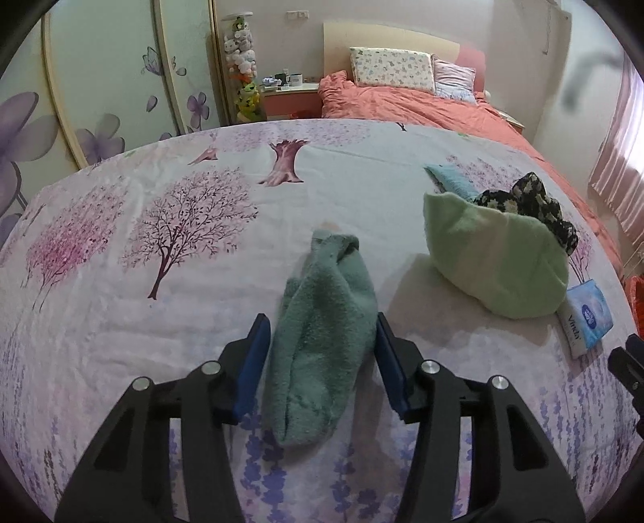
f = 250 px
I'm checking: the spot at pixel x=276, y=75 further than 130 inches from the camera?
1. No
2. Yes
1
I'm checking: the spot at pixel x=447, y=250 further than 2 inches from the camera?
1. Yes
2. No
1
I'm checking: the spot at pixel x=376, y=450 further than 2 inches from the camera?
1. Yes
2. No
1
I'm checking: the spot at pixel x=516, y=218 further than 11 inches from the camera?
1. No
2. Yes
1
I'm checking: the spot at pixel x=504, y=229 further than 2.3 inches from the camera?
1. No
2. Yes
2
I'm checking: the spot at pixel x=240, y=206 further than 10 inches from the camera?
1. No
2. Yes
1
